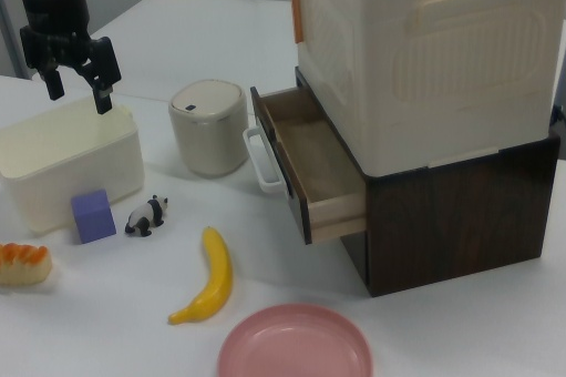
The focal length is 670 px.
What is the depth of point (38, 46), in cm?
90.4
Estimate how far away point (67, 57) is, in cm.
84.6
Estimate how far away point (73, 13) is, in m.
0.82
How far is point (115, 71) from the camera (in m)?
0.85
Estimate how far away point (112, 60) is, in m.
0.84
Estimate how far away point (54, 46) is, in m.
0.86
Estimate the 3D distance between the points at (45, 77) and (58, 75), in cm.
1.8
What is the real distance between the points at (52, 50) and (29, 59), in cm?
6.5
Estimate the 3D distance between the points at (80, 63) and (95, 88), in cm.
3.6
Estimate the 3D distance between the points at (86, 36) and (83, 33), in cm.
0.6
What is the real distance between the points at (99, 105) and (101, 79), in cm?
4.6
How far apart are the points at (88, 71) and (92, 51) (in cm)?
3.7
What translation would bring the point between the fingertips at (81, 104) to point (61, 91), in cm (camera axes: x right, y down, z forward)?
-3.3, -2.0, 2.4
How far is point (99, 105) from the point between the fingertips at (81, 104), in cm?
5.2
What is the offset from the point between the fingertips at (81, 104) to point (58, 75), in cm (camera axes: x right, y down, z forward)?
-3.5, -4.0, 1.3
